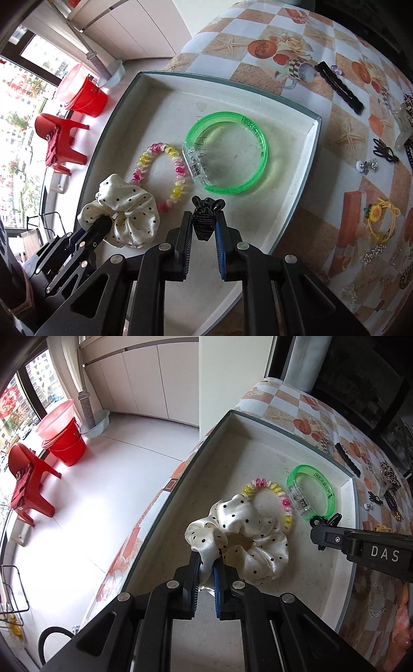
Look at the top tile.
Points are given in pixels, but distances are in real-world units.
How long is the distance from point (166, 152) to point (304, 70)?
0.203m

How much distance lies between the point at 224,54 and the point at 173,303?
0.325 metres

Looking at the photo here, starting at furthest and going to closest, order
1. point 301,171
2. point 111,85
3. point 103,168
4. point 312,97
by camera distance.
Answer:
point 111,85 → point 103,168 → point 312,97 → point 301,171

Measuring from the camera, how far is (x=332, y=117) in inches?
4.85

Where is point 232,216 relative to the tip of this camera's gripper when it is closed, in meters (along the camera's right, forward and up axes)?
(0.026, 0.009, 0.001)

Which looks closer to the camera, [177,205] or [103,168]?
[177,205]

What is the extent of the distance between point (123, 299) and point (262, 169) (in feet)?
0.452

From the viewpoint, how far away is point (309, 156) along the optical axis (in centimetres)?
10.4

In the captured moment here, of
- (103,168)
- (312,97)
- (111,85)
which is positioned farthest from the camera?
(111,85)

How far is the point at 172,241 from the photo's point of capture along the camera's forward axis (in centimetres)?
8.6

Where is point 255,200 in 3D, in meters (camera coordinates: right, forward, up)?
(0.048, 0.135, -0.022)

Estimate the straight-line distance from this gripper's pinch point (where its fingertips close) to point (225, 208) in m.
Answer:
0.024

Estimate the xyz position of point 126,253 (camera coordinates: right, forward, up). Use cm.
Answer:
(-9.4, 16.5, -9.6)

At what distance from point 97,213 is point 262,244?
158 millimetres

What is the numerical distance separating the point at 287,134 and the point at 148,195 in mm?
143

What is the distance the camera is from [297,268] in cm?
5.6

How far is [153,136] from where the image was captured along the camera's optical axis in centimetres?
17.3

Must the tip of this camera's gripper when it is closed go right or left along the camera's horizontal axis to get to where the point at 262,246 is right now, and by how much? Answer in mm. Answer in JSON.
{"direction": "right", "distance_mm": 54}

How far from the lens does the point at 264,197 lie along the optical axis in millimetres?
133

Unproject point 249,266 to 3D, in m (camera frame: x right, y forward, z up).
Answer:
(0.021, 0.062, -0.041)

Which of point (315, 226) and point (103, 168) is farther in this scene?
point (103, 168)

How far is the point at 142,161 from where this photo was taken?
165mm

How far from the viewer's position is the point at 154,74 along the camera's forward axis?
0.156m

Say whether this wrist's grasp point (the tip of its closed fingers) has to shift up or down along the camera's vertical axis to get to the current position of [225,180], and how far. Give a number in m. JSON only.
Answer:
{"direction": "up", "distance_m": 0.033}

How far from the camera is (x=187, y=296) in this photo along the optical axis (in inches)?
5.46

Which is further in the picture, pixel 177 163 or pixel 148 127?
pixel 148 127
